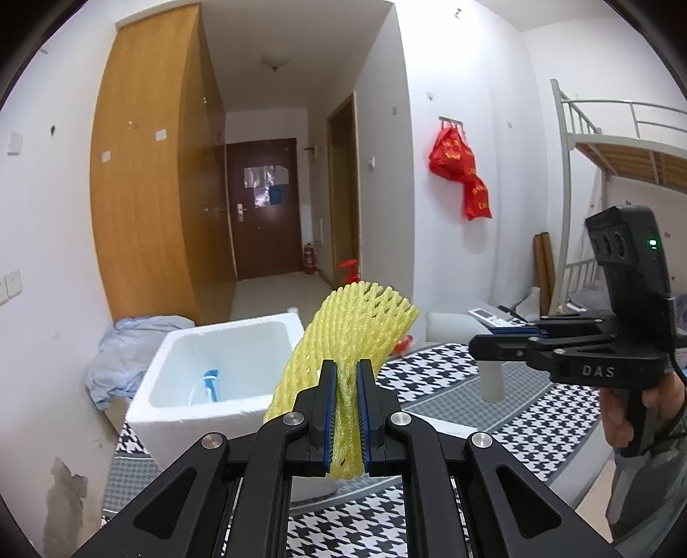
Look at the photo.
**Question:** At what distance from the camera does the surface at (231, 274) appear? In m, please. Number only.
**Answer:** 3.123

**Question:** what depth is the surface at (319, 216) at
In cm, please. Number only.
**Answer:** 338.8

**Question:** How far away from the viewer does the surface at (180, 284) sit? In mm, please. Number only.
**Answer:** 1220

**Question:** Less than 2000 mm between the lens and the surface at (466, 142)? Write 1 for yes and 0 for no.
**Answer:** 1

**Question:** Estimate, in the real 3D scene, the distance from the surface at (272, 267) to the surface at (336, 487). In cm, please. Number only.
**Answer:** 383.7

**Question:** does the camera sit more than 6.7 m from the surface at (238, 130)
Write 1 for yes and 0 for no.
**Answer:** 0

